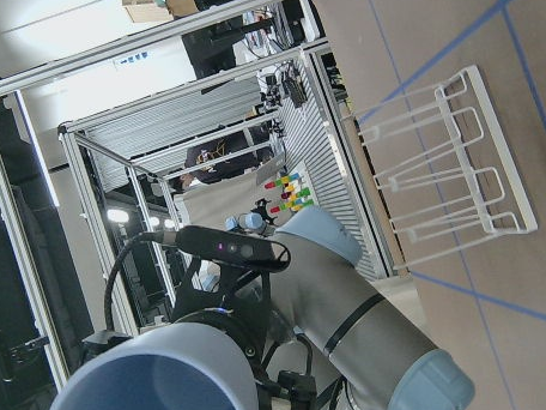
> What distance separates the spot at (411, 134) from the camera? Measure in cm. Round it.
roughly 107 cm
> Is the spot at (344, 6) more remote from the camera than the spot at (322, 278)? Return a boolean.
true
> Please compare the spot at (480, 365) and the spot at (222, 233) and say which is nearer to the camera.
the spot at (222, 233)
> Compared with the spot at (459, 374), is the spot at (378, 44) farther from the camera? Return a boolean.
true
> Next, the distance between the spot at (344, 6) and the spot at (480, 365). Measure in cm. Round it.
roughly 80 cm
